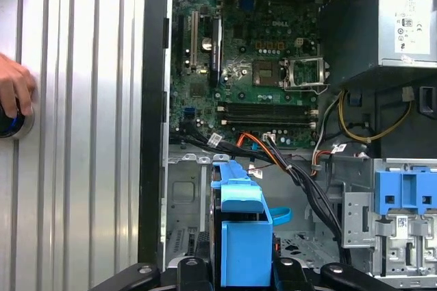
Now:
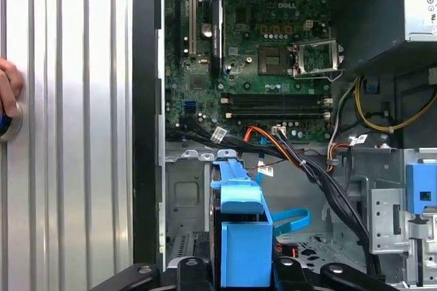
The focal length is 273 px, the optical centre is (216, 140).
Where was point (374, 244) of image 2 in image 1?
[345, 240]
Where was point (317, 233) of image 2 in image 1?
[301, 231]
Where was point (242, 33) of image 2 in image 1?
[239, 47]
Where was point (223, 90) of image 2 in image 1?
[220, 98]
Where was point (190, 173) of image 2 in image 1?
[187, 173]
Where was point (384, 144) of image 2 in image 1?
[362, 153]
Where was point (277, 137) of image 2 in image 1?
[267, 144]
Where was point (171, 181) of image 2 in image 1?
[170, 180]
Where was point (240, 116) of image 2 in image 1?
[234, 123]
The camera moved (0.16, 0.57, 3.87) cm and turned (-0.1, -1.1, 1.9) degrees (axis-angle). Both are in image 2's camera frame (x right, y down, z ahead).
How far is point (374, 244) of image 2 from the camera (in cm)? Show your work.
In image 1: (345, 240)
Lens distortion: small
Corrected for the turn = (345, 240) rotated by (0.1, 1.1, -1.9) degrees = (355, 236)
Disparity in x = 355 - 374 = -19 px
Pixels from centre = 355 - 216 = 139 px
Depth = (focal length · move right - pixels from centre · move ahead) / disparity = (273 · 0.16 - 139 · 3.87) / (-19) = (43.68 - 537.93) / (-19) = -494.25 / (-19) = 26.0 cm
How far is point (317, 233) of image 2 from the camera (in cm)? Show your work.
In image 1: (301, 231)
Lens distortion: small
Corrected for the turn = (301, 231) rotated by (0.1, 1.1, -1.9) degrees = (310, 228)
Disparity in x = 310 - 317 = -7 px, too small to triangulate
Depth by eye ≈ 41.1 cm
